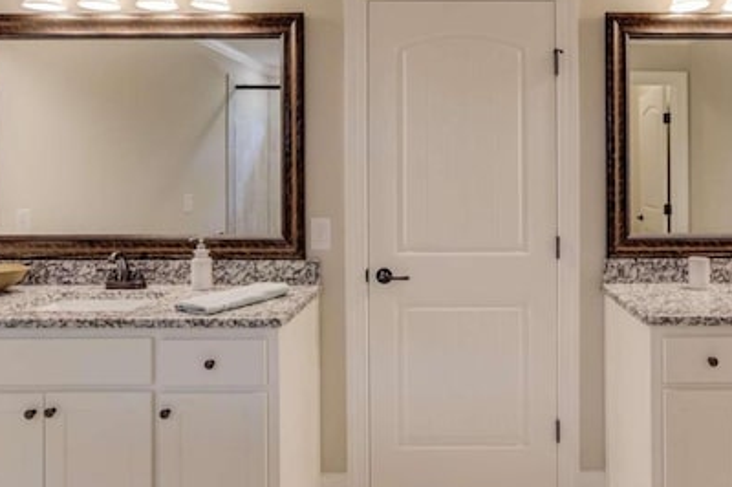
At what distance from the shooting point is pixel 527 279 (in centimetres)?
300

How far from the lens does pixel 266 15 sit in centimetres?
300

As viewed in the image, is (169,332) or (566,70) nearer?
(169,332)

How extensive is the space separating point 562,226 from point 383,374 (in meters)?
0.91

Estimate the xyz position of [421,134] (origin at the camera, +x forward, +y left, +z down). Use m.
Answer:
(3.02, -0.22, -0.43)

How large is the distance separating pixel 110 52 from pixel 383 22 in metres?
1.07

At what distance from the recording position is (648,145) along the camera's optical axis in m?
2.91

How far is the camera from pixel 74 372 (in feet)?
8.09

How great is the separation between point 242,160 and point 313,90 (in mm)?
386

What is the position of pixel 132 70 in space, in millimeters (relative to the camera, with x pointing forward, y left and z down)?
(3108, 901, -675)

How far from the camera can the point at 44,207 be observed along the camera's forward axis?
125 inches

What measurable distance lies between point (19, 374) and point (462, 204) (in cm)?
161

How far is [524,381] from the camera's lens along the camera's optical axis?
3016 millimetres

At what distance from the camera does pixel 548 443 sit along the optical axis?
302cm

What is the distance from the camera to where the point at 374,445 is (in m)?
3.09

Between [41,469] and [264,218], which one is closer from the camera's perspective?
[41,469]

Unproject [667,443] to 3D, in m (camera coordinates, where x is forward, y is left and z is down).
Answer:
(2.32, -0.92, 0.61)

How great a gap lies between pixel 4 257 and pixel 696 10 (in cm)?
282

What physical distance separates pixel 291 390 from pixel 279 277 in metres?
0.56

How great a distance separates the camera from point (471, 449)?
10.0 feet
